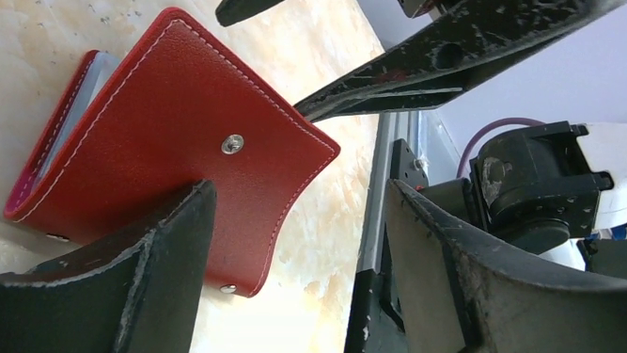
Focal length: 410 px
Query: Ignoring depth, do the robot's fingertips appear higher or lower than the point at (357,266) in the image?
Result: higher
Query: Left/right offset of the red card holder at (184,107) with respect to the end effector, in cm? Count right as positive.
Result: -3.5
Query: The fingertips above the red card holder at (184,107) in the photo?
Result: no
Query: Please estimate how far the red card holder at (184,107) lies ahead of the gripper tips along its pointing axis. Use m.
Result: 0.007
